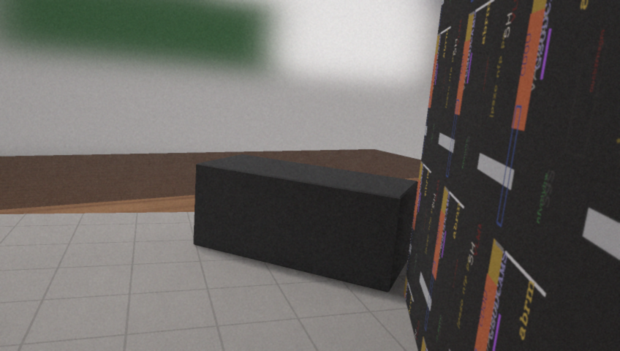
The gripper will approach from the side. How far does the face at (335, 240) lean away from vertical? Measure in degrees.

0 degrees

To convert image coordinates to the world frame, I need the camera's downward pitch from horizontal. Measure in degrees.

11 degrees

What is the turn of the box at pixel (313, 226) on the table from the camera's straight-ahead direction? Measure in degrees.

68 degrees

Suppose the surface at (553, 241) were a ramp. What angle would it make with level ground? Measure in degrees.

90 degrees

